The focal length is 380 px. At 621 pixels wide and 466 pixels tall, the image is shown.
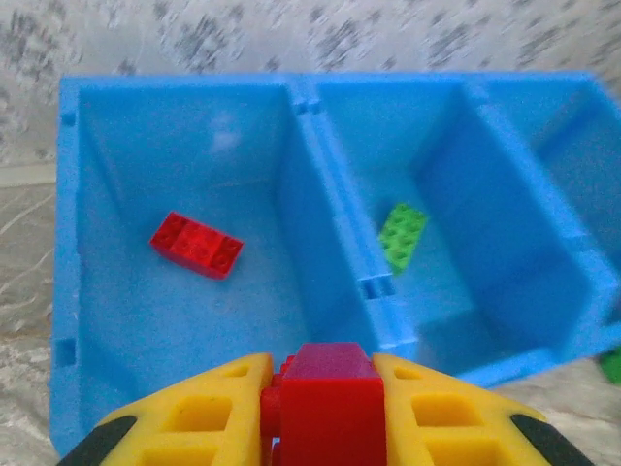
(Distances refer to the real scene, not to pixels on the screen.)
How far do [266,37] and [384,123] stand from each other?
12.1 centimetres

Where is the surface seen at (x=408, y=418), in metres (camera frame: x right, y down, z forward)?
(0.015, 0.030, 0.062)

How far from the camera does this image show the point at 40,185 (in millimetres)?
316

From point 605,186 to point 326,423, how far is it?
1.362ft

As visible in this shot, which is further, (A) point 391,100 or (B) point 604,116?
(B) point 604,116

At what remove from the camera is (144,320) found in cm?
27.3

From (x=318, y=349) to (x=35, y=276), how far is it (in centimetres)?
27.8

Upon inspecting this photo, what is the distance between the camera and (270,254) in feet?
1.050

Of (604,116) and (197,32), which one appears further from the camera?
(604,116)

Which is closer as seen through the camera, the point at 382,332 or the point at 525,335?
the point at 382,332

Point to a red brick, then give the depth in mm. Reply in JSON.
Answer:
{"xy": [330, 418], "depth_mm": 64}

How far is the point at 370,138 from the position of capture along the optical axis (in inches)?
13.58

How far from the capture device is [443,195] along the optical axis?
358 millimetres

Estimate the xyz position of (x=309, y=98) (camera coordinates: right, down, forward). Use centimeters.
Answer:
(-0.4, -9.5, 26.7)

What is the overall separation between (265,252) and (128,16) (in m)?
0.197

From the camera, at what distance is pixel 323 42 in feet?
1.059

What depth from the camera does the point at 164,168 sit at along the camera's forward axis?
305 millimetres

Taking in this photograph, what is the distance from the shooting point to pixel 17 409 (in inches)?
9.27
